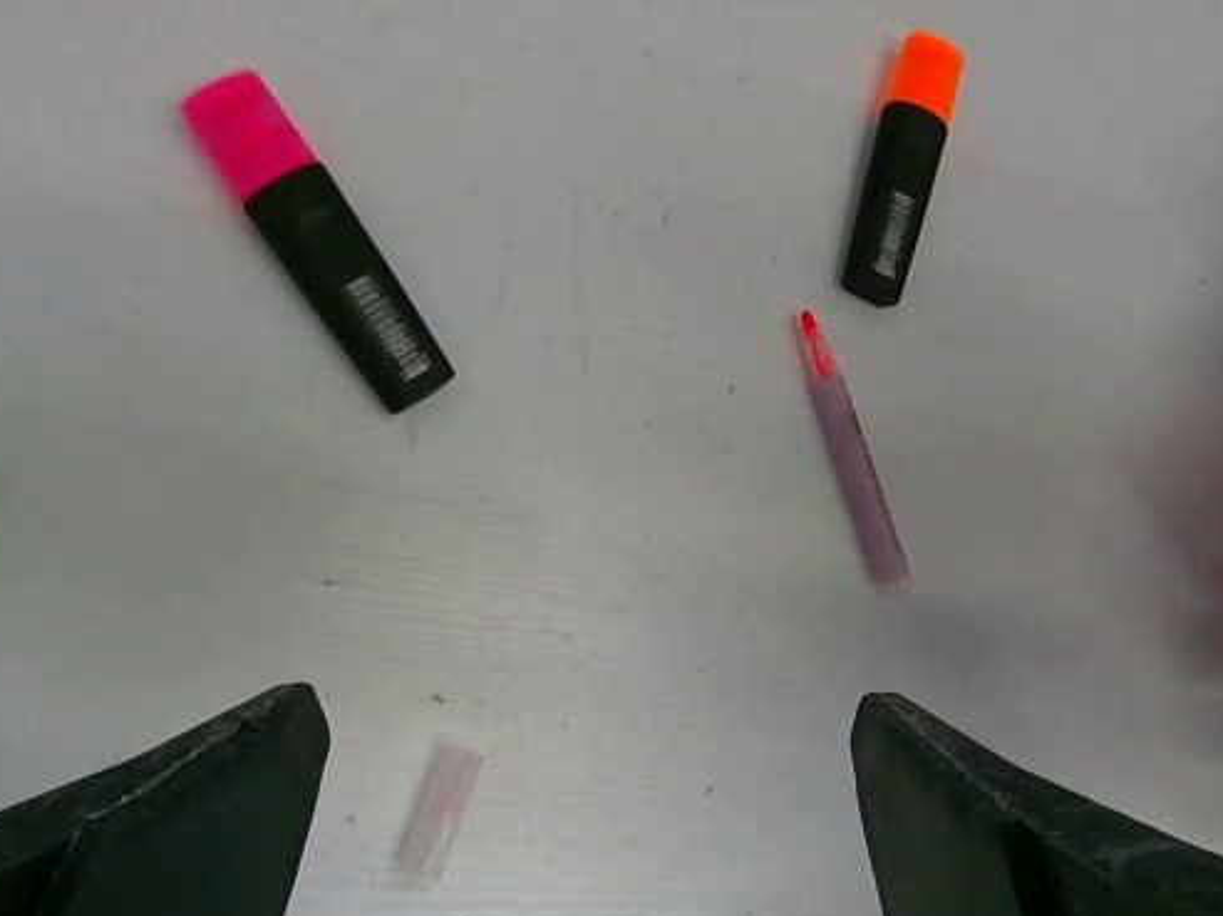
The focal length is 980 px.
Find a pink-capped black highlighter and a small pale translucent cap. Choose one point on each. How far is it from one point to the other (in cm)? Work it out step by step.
Pink-capped black highlighter: pixel (316, 239), depth ≈ 28.0 cm
Small pale translucent cap: pixel (437, 808), depth ≈ 29.2 cm
Gap across the image ≈ 17.0 cm
Depth gap = 29.2 − 28.0 = 1.2 cm
Straight-line distance = √(gap across the image² + depth gap²) = √(17.0² + 1.2²) = 17.0 cm
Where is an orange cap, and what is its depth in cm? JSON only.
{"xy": [924, 75], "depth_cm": 36.0}
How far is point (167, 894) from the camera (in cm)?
10.1
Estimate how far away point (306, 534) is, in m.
0.29
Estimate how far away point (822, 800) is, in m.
0.34
